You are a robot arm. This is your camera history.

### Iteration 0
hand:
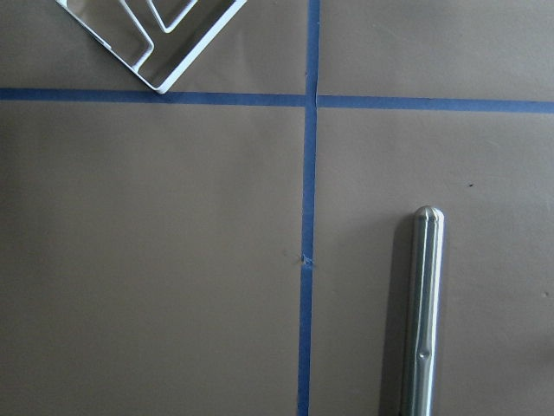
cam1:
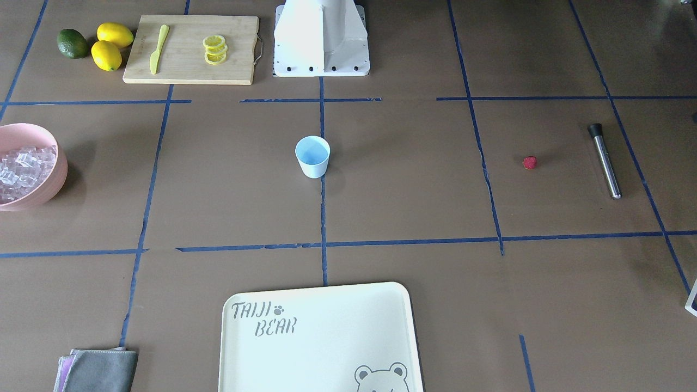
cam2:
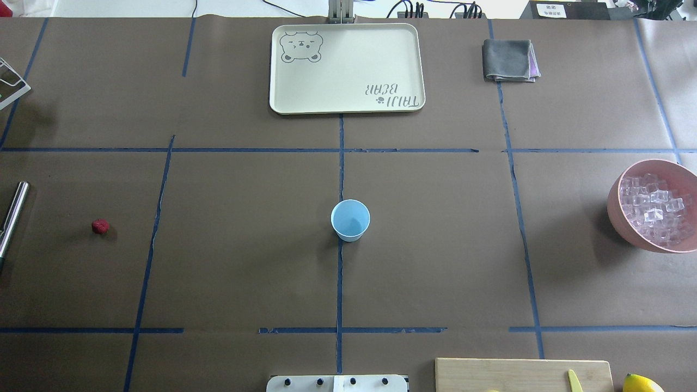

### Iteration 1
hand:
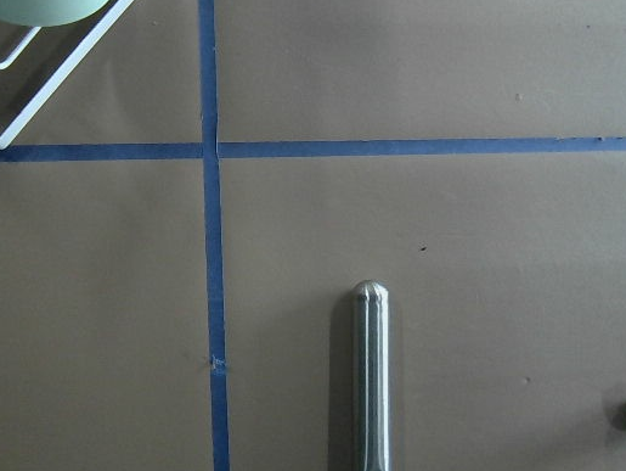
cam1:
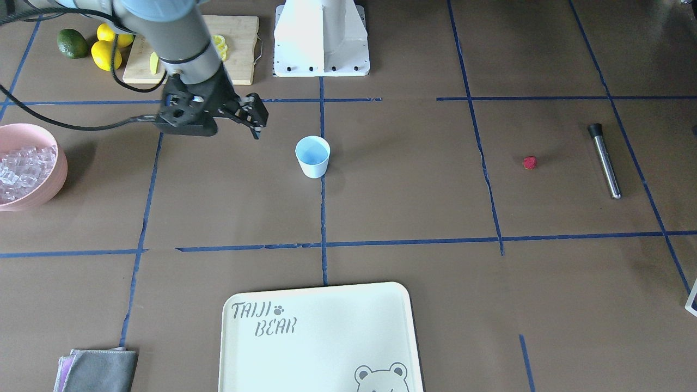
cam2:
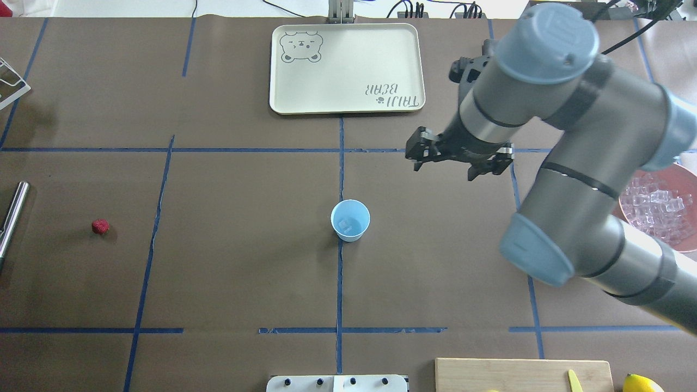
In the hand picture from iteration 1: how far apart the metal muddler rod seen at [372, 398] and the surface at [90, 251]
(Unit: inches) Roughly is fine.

about 8 inches

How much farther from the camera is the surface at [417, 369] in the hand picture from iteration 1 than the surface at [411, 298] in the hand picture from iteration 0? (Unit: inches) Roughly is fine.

2 inches

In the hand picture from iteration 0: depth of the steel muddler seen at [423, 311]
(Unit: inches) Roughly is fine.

about 13 inches

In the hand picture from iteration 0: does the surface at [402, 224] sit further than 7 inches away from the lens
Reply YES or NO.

YES

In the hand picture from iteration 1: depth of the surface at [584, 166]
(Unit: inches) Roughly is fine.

about 15 inches

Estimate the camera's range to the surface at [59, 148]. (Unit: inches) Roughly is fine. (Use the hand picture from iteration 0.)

about 12 inches

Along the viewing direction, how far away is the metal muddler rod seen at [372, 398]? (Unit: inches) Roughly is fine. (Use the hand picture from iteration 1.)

about 14 inches

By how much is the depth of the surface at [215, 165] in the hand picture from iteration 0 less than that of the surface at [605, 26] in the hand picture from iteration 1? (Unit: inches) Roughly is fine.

3 inches

